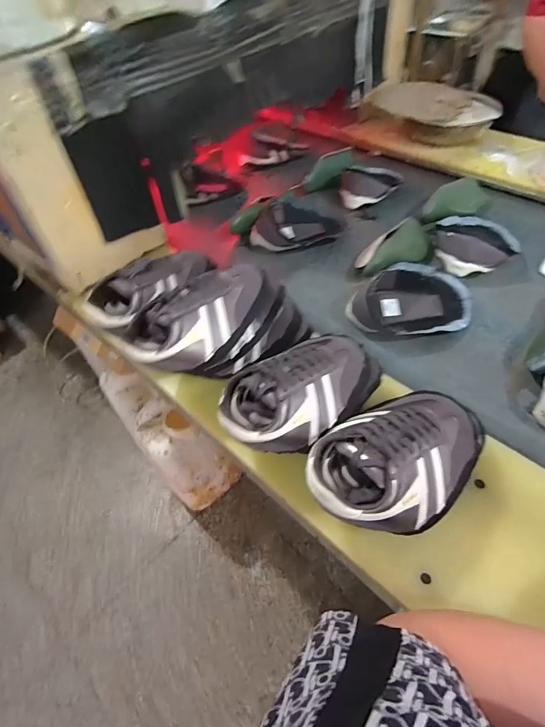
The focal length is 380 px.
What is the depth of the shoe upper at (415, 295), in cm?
76.1
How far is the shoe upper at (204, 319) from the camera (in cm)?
57.7
